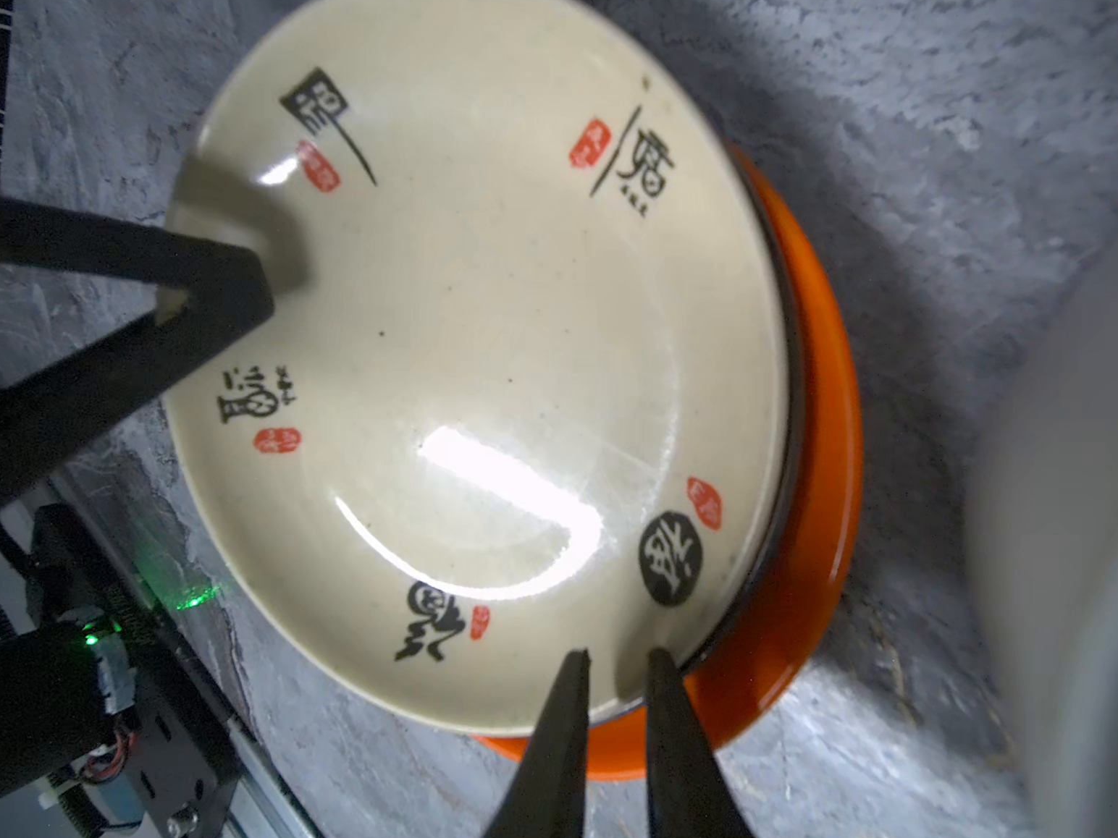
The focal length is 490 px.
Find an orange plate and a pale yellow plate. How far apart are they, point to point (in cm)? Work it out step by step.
Orange plate: pixel (823, 468), depth ≈ 8.5 cm
Pale yellow plate: pixel (473, 318), depth ≈ 11.9 cm
Difference across the image ≈ 7.7 cm
Depth difference = 11.9 - 8.5 = 3.4 cm
Straight-line distance = √(difference across the image² + depth difference²) = √(7.7² + 3.4²) = 8.4 cm
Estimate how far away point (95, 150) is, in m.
0.25
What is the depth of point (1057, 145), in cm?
8.9
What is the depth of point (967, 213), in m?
0.10
